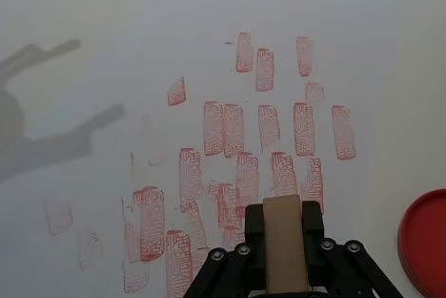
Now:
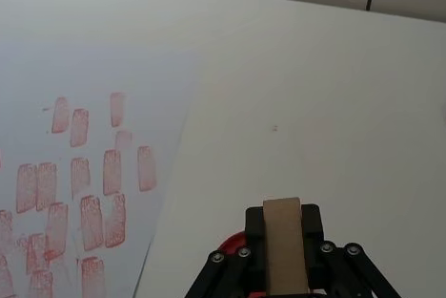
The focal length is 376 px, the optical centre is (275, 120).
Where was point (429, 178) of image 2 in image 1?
out of view
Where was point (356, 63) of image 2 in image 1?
out of view
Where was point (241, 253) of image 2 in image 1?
on the gripper
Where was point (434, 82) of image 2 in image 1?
out of view
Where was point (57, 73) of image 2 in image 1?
[239, 4]
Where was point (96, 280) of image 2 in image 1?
hidden
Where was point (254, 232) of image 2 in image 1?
on the gripper
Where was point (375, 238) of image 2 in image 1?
out of view
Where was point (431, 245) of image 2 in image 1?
out of view
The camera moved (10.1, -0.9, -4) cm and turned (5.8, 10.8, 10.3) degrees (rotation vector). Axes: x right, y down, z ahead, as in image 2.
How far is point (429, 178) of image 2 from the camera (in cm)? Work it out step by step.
In image 1: out of view, so can't triangulate
Depth ≈ 30.7 cm
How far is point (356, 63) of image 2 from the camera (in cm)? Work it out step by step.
In image 1: out of view, so can't triangulate
Depth ≈ 38.9 cm
